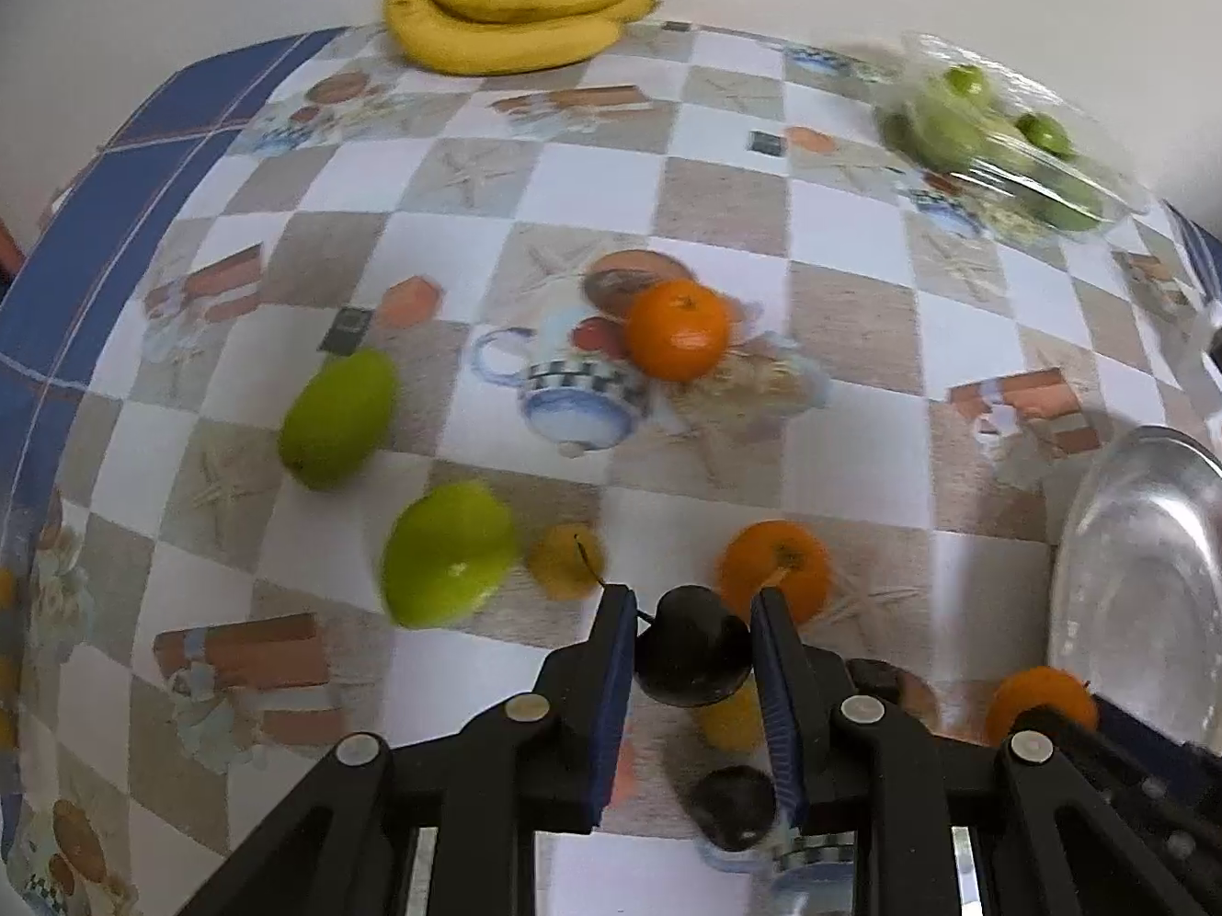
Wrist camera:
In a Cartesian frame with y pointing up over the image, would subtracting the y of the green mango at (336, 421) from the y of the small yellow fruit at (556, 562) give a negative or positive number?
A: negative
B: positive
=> A
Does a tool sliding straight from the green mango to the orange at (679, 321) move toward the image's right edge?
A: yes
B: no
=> A
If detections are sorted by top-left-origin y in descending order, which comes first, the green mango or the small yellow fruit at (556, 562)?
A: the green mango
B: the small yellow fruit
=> B
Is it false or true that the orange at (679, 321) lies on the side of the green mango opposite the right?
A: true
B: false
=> B
